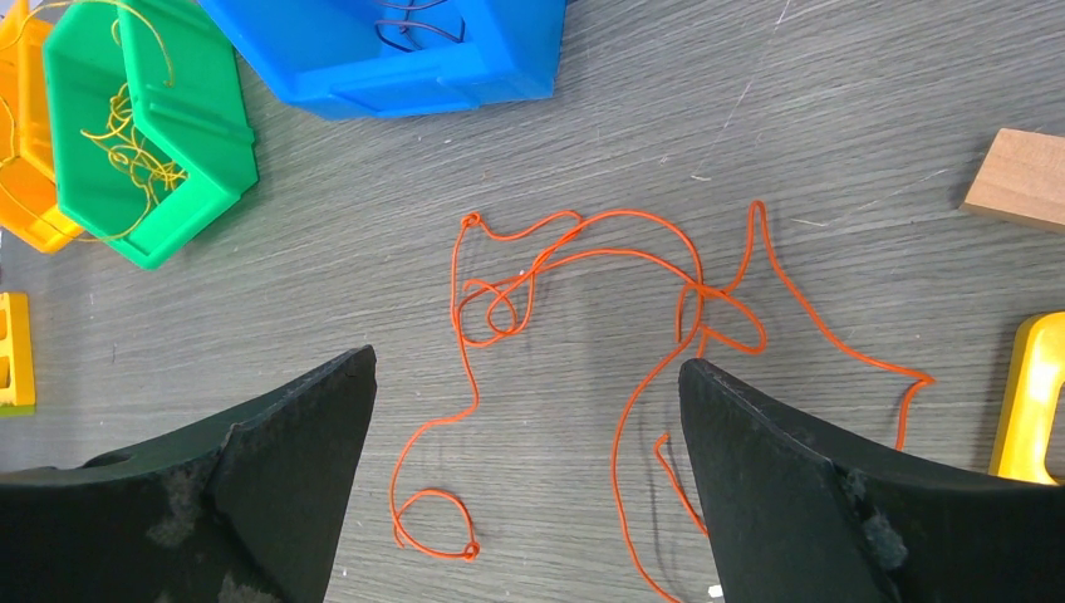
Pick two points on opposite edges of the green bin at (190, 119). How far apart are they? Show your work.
True span: about 13.3 cm
Edges: (53, 142), (246, 123)
Span in pixels = sqrt((246 - 53)^2 + (142 - 123)^2) = 194 px
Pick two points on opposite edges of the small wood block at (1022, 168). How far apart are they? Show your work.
True span: about 2.7 cm
Edges: (1012, 221), (1030, 132)
Span in pixels = sqrt((1030 - 1012)^2 + (221 - 132)^2) = 91 px
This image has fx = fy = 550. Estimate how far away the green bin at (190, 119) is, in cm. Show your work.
Depth = focal length * true span / span in pixels = 550 * 13.3 / 194 = 37.7 cm
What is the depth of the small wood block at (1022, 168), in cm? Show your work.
Depth = focal length * true span / span in pixels = 550 * 2.7 / 91 = 16.3 cm
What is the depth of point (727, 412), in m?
0.112
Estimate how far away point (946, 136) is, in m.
0.188
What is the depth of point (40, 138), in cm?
42.4
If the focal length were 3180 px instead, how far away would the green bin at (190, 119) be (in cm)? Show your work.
Depth = focal length * true span / span in pixels = 3180 * 13.3 / 194 = 218.0 cm
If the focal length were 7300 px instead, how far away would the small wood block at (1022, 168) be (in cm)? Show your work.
Depth = focal length * true span / span in pixels = 7300 * 2.7 / 91 = 216.6 cm
